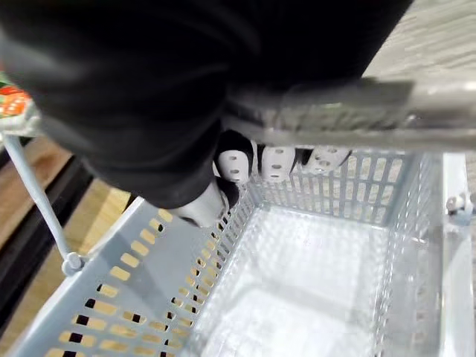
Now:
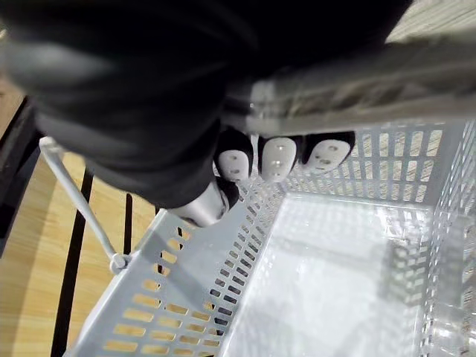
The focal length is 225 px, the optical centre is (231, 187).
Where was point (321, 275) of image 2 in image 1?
out of view
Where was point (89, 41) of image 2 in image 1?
on the gripper
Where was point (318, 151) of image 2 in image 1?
moved
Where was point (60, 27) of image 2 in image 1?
on the gripper
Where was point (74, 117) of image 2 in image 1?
on the gripper
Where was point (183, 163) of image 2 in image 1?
on the gripper
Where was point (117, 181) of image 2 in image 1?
on the gripper
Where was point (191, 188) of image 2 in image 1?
on the gripper
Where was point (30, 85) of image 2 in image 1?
on the gripper
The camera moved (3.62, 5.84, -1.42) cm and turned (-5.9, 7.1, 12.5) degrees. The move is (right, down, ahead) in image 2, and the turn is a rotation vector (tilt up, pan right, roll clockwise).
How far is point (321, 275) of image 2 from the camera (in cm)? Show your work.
Match in image 1: out of view, so can't triangulate
Depth ≈ 29.7 cm
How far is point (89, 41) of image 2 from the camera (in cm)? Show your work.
Match in image 1: it moves with the camera, so can't triangulate
Depth ≈ 4.0 cm
